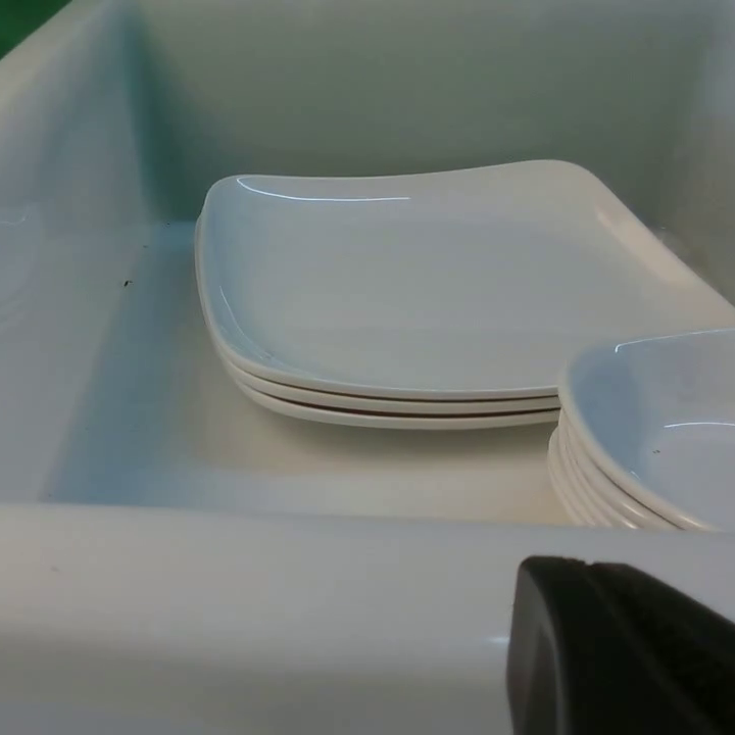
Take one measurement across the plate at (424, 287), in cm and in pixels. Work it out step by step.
True size ~ 23.0 cm
Edges: (201, 295), (691, 271)
Size in pixels = sqrt((691 - 201)**2 + (295 - 271)**2) = 491 px
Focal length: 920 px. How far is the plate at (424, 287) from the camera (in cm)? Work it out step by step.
Distance from the camera = focal length * true size / size in pixels = 920 * 23.0 / 491 = 43.1 cm
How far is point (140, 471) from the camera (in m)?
0.379
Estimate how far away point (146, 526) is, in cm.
14.5
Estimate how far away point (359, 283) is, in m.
0.469
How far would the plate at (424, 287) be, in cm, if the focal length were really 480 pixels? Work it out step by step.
Distance from the camera = focal length * true size / size in pixels = 480 * 23.0 / 491 = 22.5 cm
